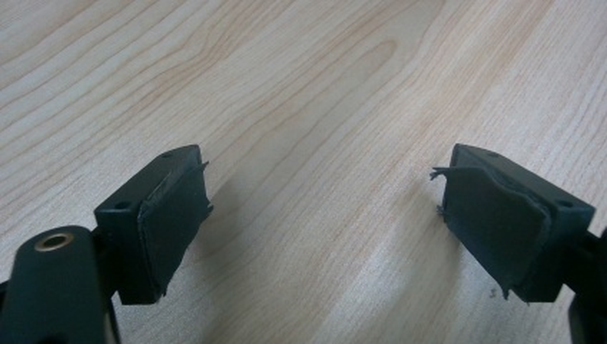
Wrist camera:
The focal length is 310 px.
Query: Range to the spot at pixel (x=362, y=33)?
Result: Roughly 137 millimetres from the viewpoint.
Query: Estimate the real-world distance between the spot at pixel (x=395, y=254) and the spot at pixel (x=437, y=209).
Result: Best guess: 22 millimetres.
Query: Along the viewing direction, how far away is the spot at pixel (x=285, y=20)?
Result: Somewhere near 140 millimetres.
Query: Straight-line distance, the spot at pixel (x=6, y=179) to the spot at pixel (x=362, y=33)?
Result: roughly 150 millimetres
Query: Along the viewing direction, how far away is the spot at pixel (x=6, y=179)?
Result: Maybe 111 millimetres.
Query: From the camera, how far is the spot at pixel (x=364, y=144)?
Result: The spot at pixel (x=364, y=144) sits about 116 millimetres away.
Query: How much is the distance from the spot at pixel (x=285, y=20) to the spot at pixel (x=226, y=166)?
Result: About 74 millimetres, straight-line.
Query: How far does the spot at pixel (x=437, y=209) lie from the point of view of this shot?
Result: Somewhere near 107 millimetres.
